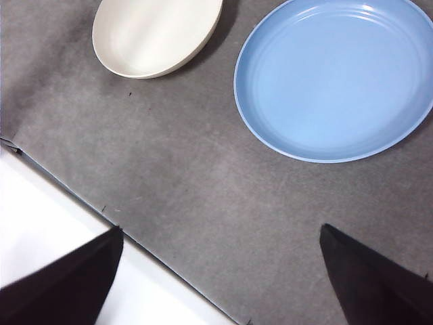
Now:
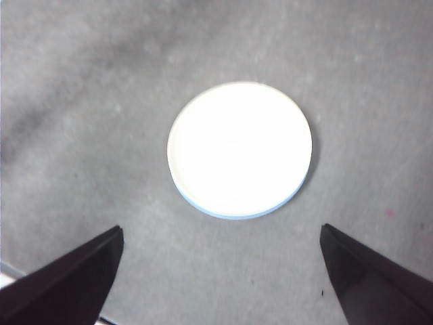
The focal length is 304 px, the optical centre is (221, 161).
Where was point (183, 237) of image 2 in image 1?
[244, 177]
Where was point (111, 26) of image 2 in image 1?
out of view
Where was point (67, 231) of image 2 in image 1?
[120, 155]
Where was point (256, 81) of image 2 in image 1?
out of view
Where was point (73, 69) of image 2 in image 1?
out of view
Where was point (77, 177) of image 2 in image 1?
[131, 95]
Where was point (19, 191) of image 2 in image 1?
[75, 106]
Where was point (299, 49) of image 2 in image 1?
out of view
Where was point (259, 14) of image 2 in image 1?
out of view
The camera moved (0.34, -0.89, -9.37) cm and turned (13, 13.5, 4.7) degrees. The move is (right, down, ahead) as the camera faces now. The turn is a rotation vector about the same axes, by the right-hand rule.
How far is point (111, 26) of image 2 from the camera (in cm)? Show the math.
In image 1: out of view, so can't triangulate
Depth by eye ≈ 63.8 cm
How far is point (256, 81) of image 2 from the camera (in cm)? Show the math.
In image 1: out of view, so can't triangulate
Depth by eye ≈ 52.0 cm
